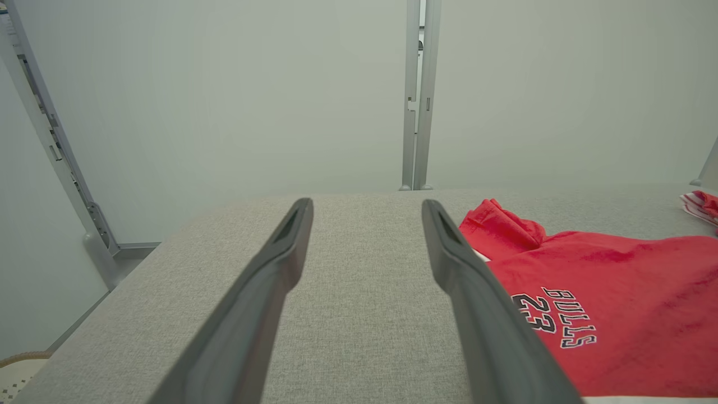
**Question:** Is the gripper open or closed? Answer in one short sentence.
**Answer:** The gripper is open.

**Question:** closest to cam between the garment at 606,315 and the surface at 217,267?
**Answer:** the garment at 606,315

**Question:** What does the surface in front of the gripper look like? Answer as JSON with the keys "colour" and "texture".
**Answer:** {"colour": "grey", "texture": "fabric-like, finely speckled"}

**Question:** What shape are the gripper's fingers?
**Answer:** Long and narrow, with rounded tips

